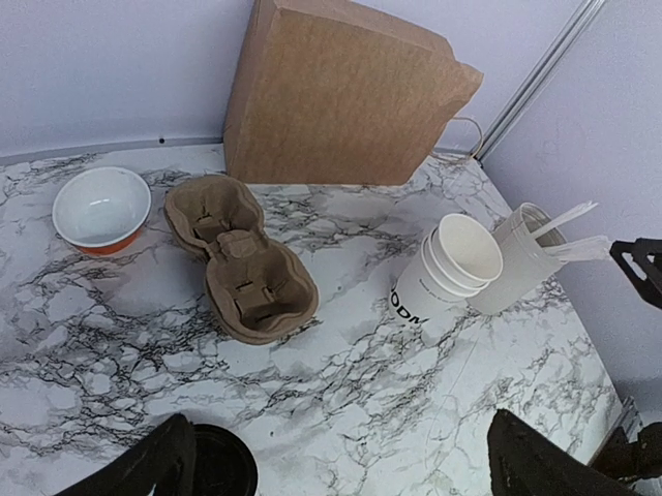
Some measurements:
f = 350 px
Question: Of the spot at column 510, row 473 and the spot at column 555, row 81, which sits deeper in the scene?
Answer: the spot at column 555, row 81

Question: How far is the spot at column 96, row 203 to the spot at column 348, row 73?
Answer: 0.338m

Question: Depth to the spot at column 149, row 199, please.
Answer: 0.346m

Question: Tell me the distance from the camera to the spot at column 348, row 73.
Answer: 0.377m

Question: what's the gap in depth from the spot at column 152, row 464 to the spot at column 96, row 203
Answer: 0.280m

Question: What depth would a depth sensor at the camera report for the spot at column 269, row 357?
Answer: 0.358m

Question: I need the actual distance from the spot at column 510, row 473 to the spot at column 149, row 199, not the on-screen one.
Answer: 0.392m

